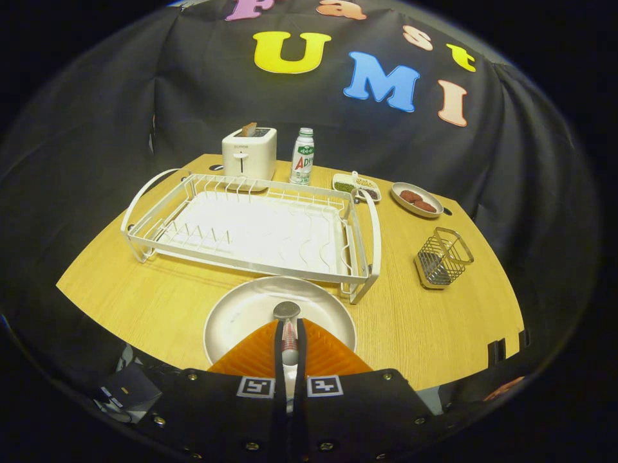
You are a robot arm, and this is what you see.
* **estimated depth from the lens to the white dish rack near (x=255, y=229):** 41 cm
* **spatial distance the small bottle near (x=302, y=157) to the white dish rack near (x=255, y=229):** 26 cm
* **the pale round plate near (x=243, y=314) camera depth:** 26 cm
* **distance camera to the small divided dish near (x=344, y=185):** 64 cm
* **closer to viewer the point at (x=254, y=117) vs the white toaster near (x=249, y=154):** the white toaster near (x=249, y=154)
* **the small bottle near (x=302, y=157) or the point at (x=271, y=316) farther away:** the small bottle near (x=302, y=157)
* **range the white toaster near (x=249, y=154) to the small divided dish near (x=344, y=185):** 31 cm
